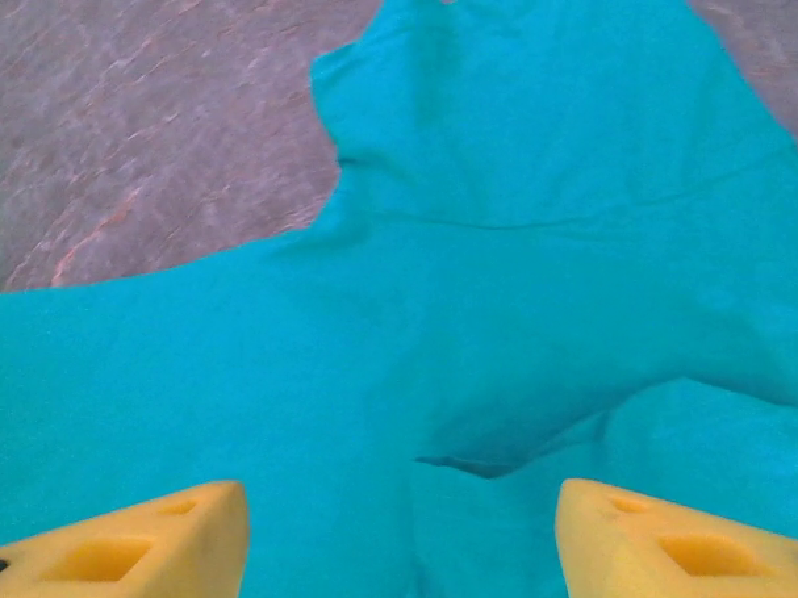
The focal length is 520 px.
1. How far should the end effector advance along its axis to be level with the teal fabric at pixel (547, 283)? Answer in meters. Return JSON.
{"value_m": 0.119}
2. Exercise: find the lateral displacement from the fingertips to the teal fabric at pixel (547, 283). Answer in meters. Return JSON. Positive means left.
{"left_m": -0.058}
